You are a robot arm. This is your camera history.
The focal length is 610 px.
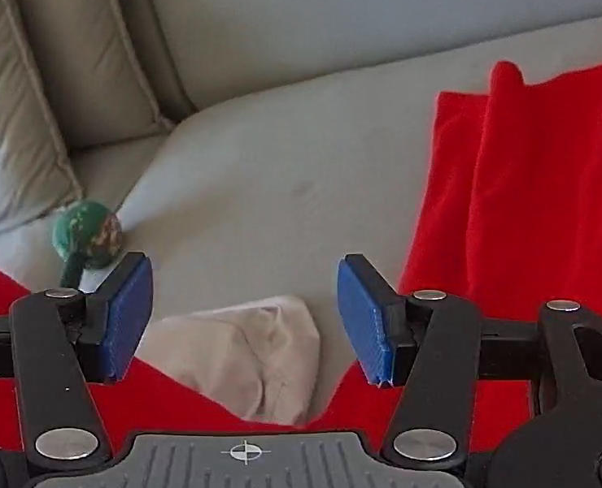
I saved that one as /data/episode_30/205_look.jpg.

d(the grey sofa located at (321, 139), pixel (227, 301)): 20.0 cm
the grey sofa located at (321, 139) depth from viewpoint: 62.4 cm
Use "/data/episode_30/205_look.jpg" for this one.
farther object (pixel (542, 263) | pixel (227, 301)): pixel (227, 301)
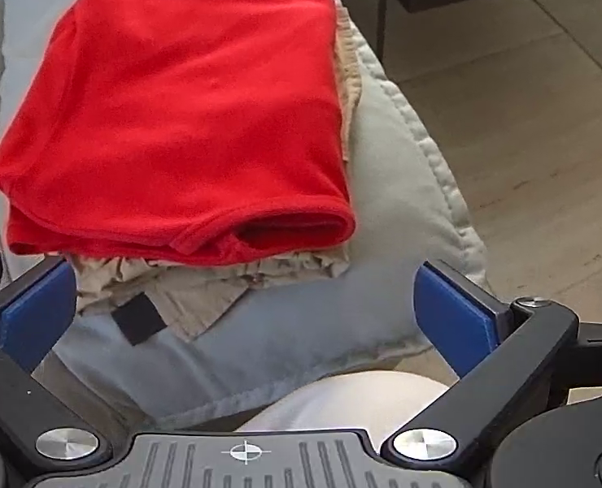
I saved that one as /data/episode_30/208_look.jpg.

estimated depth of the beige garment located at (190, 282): 35.0 cm
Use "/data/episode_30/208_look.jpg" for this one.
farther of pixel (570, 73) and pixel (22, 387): pixel (570, 73)
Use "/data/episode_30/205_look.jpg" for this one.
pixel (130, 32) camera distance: 84.5 cm
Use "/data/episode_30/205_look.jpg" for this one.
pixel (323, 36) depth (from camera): 70.3 cm
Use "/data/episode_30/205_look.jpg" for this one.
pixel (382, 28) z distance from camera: 65.9 cm
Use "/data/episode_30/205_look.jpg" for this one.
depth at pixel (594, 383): 7.3 cm
